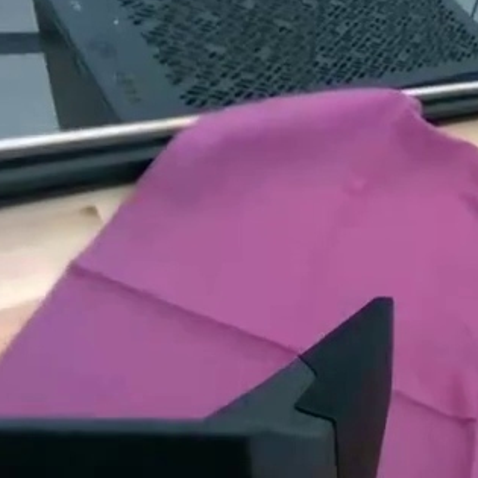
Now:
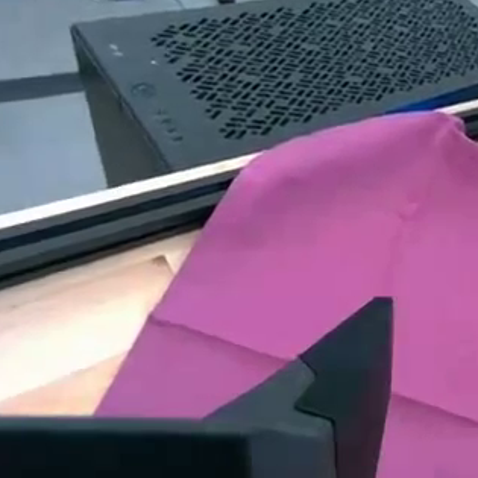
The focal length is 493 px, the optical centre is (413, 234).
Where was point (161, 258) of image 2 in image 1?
[91, 209]
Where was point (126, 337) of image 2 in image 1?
[43, 284]
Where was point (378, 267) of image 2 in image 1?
[319, 238]
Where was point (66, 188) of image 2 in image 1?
hidden
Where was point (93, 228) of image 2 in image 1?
[18, 170]
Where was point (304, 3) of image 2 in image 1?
out of view
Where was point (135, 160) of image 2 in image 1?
[90, 119]
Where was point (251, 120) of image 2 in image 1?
[214, 90]
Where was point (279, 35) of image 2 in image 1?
[252, 9]
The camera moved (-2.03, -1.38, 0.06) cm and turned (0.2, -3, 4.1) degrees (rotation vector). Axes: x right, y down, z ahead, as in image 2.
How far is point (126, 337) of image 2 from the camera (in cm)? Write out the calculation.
Match in image 1: (43, 284)
Lens distortion: too large to triangulate
Depth by eye ~ 23.4 cm
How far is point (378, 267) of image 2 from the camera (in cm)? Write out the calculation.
Match in image 1: (319, 238)
Lens distortion: small
Corrected for the turn = (319, 238) rotated by (-0.2, 3, -4.1) degrees = (346, 245)
Shift in x = 346 - 378 = -32 px
Pixels from centre = 346 - 413 = -67 px
Depth = (focal length * move right - pixels from centre * move ahead) / shift = (493 * (-2.03) - (-67) * 0.06) / (-32) = (-1000.79 - (-4.02)) / (-32) = -996.77 / (-32) = 31.1 cm
